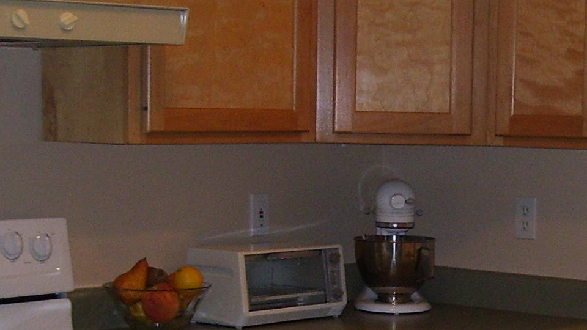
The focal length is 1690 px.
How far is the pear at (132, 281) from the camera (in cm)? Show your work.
Edges: (113, 290), (148, 263)
True span ≈ 10.5 cm
Apparent span = √((148 − 113)² + (290 − 263)²) = 44 px
Distance = focal length × true span ÷ apparent span = 1690 × 10.5 ÷ 44 = 403.3 cm
